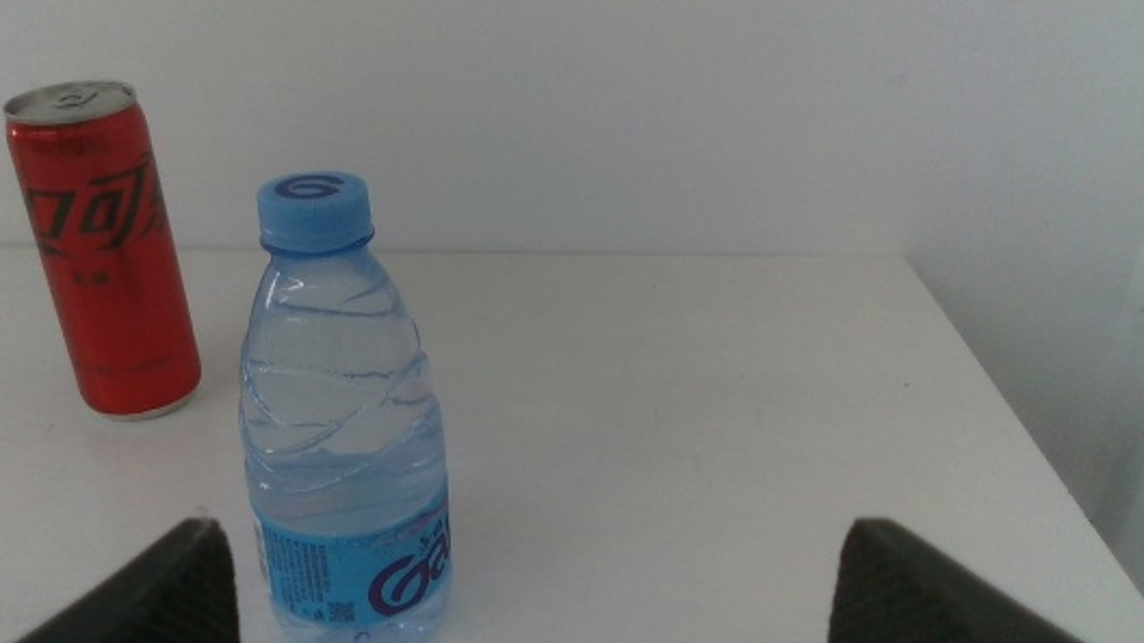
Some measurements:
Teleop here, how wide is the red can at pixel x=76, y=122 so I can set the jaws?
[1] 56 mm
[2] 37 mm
1
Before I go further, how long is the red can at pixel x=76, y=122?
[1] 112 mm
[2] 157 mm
2
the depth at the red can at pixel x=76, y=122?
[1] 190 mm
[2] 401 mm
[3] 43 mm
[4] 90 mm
2
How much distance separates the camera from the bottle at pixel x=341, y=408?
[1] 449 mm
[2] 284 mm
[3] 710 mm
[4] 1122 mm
2
